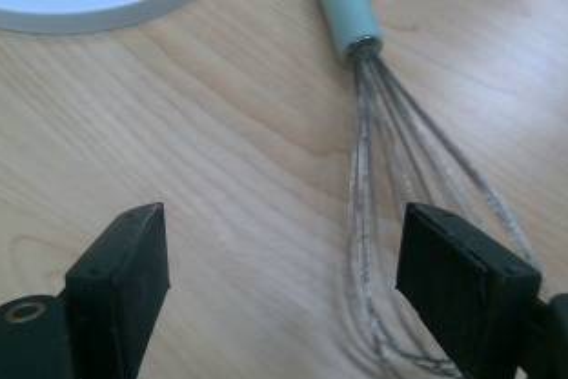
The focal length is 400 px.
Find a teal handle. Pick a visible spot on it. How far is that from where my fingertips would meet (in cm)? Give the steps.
Where the fingertips would meet: at (292, 241), depth ≈ 11.2 cm
Teal handle: at (352, 22), depth ≈ 19.1 cm
Ahead = object depth − fingertip depth = 19.1 − 11.2 = 7.9 cm
Right of the fingertips ≈ 3.5 cm
Down from the fingertips ≈ -10.1 cm
Total distance = √(ahead² + right² + down²) = √(7.9² + 3.5² + (-10.1)²) = 13.3 cm
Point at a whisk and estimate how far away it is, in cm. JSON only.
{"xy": [414, 168], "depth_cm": 19.1}
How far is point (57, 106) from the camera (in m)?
0.185
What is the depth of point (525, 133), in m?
0.205
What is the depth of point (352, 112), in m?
0.200
